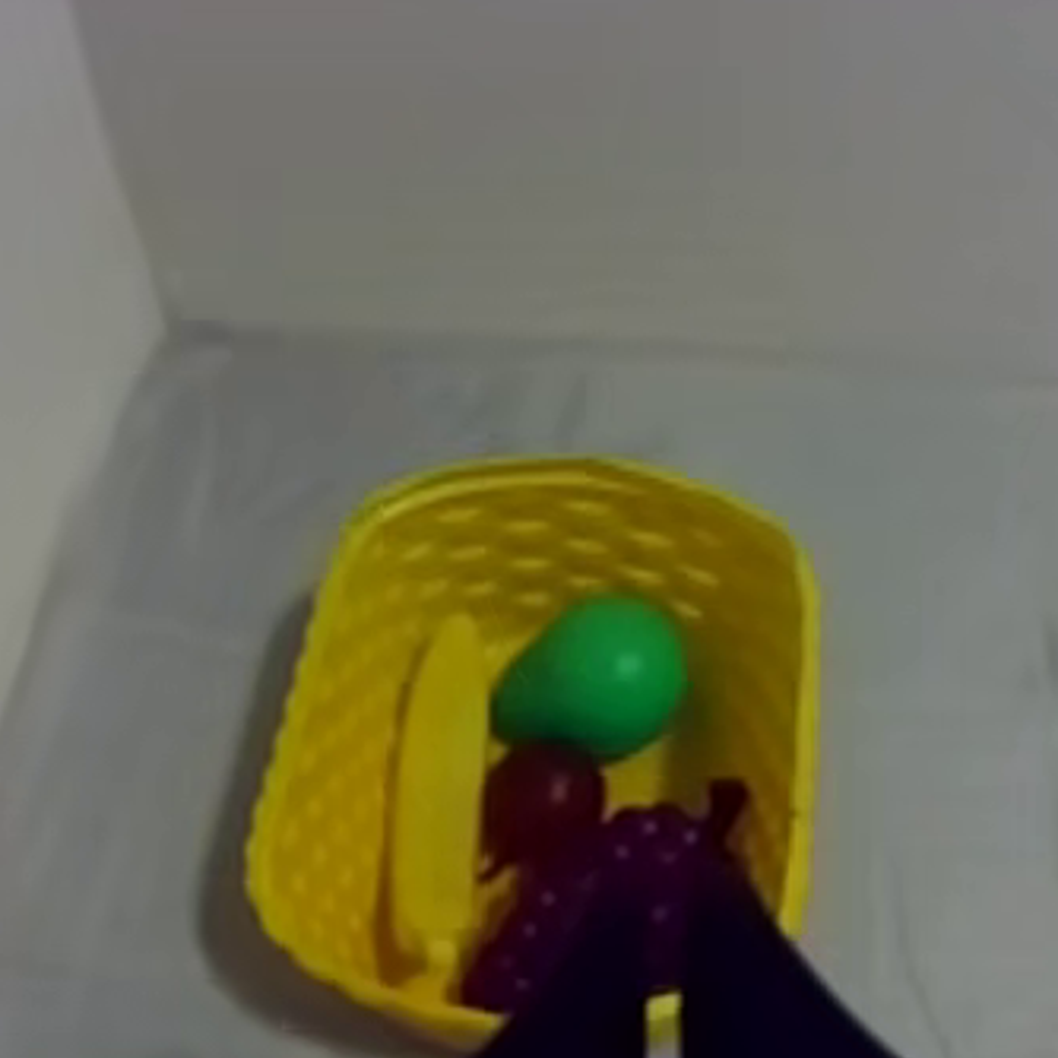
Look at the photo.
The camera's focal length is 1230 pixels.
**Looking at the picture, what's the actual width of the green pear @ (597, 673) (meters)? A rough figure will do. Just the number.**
0.08

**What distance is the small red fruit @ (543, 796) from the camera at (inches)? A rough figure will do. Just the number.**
19

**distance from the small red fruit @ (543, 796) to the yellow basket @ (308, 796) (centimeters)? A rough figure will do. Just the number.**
10

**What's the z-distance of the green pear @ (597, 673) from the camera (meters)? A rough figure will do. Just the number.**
0.49

